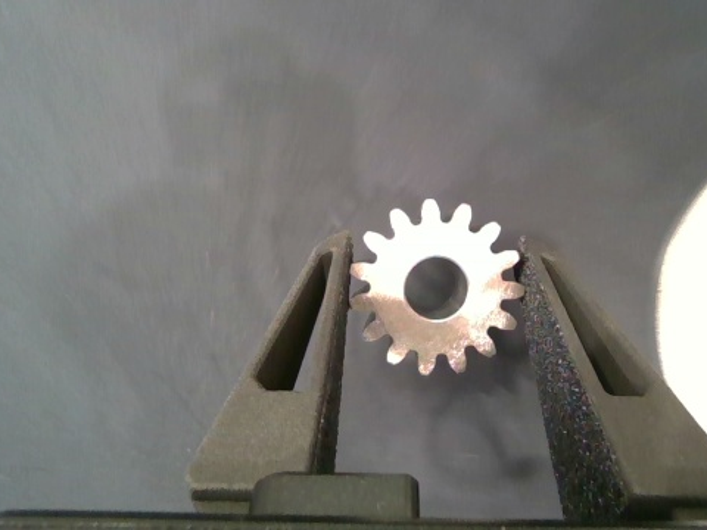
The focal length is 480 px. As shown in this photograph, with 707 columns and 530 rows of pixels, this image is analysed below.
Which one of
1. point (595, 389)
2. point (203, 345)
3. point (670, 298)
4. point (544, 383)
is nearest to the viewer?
point (595, 389)

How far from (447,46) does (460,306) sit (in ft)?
0.34

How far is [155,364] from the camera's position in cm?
18.4

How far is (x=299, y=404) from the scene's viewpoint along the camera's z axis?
2.89 inches

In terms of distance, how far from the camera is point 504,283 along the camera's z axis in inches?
4.60

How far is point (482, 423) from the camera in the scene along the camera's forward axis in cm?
16.5

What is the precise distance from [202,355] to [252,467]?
0.403 ft

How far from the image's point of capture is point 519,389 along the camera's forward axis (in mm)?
163

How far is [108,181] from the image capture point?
18.9 cm

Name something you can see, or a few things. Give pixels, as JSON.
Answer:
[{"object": "silvery planetary gear", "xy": [436, 287]}]

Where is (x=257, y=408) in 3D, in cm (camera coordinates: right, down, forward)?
(-1.4, 2.2, 7.3)

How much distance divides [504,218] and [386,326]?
72 millimetres

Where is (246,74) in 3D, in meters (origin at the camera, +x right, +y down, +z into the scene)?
(-0.039, -0.071, 0.180)

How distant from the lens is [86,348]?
0.19 m

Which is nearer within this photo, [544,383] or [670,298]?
[544,383]

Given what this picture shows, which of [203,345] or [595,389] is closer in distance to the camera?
[595,389]

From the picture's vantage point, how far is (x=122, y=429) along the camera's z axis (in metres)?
0.19

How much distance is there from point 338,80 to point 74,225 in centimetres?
11.5
